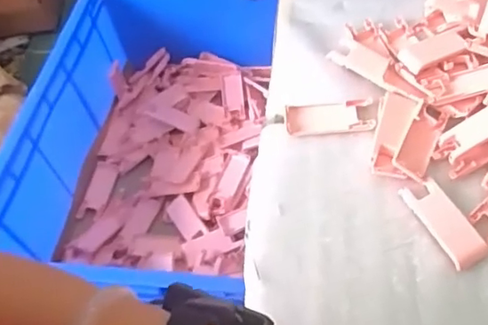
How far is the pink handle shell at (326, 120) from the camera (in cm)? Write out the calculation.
Edges: (284, 121), (377, 113)
Actual size ~ 11.1 cm
Size in pixels = sqrt((377 - 284)**2 + (121 - 113)**2) = 93 px
Focal length ~ 550 px
Depth = focal length * actual size / size in pixels = 550 * 11.1 / 93 = 65.6 cm
